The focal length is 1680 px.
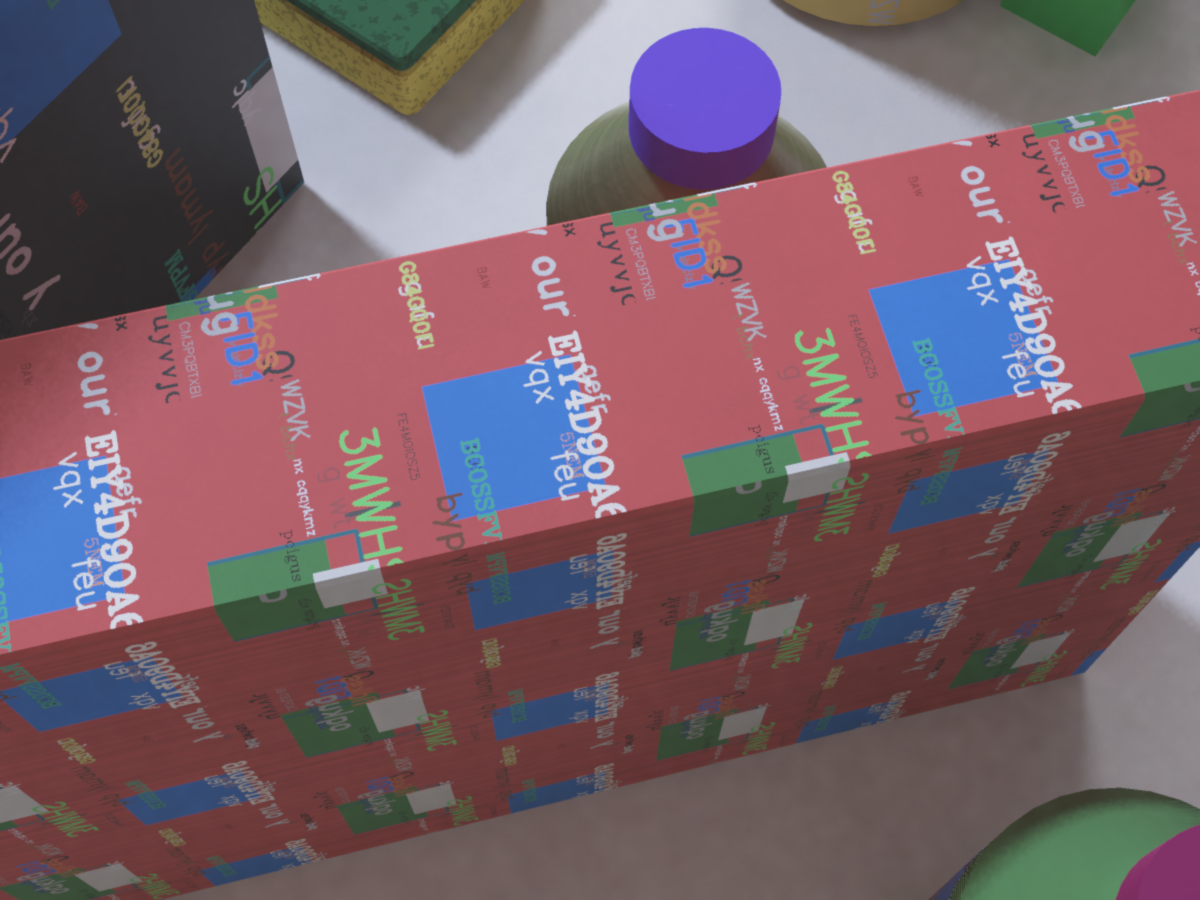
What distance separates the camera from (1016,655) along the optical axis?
0.399m

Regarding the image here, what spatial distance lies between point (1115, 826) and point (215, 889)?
0.738 ft

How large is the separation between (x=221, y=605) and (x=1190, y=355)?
156 mm

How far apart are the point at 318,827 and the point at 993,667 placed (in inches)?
6.43

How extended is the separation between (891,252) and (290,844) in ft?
0.680

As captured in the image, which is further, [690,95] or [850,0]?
[850,0]

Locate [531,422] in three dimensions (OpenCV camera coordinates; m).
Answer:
(-0.011, -0.004, 0.263)

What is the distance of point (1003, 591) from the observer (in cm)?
34.6

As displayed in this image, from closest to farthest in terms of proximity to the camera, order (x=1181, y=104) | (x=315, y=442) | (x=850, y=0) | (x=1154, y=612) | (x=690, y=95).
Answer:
(x=315, y=442) → (x=1181, y=104) → (x=690, y=95) → (x=1154, y=612) → (x=850, y=0)

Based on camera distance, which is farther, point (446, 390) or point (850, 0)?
point (850, 0)

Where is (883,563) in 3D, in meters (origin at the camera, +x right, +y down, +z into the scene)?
(0.052, 0.021, 0.309)

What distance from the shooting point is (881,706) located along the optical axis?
16.23 inches

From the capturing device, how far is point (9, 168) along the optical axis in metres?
0.376

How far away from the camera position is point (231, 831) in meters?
0.367

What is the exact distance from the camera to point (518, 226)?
19.27 inches

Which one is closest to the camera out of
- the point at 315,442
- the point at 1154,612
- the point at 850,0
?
the point at 315,442

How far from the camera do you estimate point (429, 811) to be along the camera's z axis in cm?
39.5

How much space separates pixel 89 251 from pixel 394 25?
11.8 cm

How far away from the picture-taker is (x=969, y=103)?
50.8 cm

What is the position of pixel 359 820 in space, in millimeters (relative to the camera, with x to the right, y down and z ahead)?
(-55, 85, 387)

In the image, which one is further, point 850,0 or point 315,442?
point 850,0

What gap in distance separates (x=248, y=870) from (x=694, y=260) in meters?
0.210

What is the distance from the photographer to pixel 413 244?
48.7 centimetres
